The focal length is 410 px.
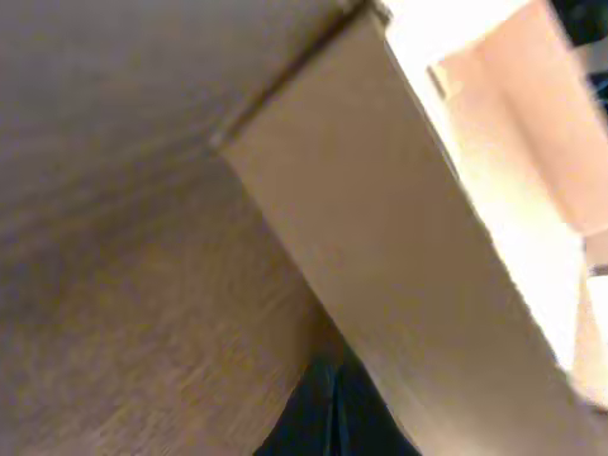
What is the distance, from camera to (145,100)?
14.4 cm

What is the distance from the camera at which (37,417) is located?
0.110m

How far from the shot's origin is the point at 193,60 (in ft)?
0.526

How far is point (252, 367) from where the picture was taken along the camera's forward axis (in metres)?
0.157

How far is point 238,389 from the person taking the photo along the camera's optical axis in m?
0.151

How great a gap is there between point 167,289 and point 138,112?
0.195 ft

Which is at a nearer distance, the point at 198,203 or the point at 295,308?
the point at 198,203

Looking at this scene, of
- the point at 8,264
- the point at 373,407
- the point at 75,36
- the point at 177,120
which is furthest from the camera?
the point at 177,120

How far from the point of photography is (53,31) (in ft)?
0.418

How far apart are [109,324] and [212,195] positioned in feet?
0.183

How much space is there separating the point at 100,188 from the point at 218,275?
48 mm

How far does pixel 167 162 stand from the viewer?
0.147 metres

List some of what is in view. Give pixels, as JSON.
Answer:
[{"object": "box wall", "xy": [419, 265]}]

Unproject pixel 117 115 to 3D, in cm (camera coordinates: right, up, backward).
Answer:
(-5.9, 3.6, -13.6)

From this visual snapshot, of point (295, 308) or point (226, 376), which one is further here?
point (295, 308)

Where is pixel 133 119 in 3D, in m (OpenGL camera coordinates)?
(-0.055, 0.035, -0.140)

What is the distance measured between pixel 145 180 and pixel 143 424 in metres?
0.076

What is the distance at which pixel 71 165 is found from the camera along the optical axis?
0.410ft
